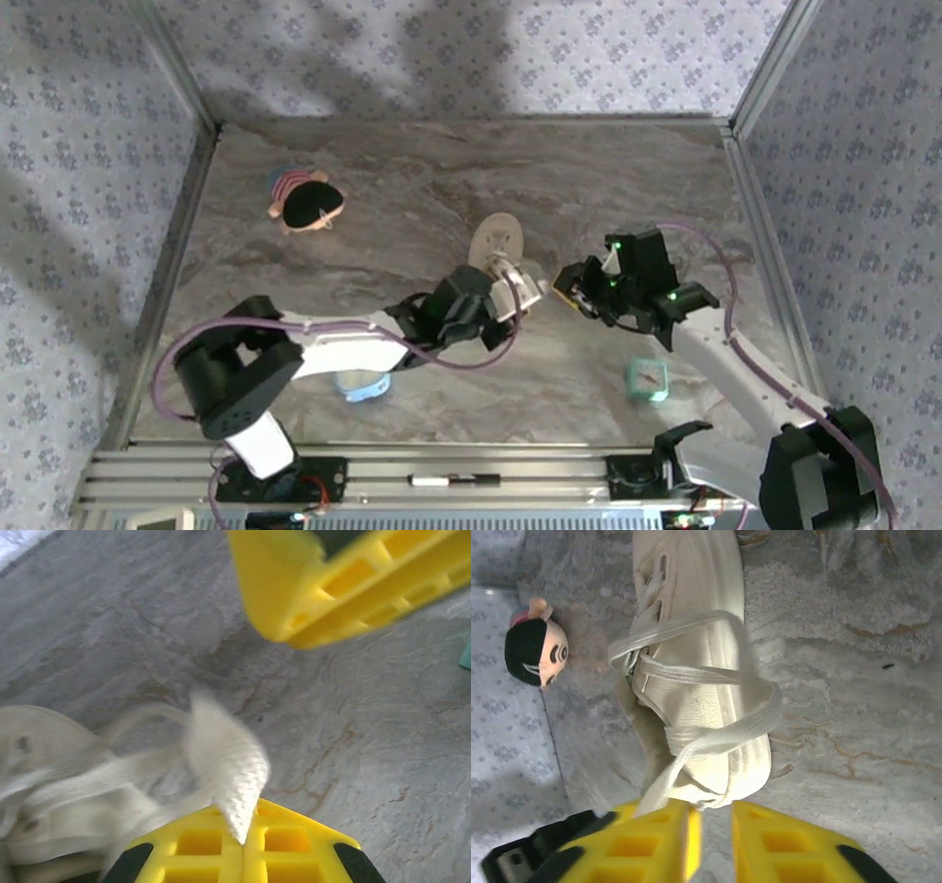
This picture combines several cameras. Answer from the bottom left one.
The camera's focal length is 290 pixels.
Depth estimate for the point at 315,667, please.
It's about 239 millimetres away.
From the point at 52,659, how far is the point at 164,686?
That's roughly 141 millimetres.
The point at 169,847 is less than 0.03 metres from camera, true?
no
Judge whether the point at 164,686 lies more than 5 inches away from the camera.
yes
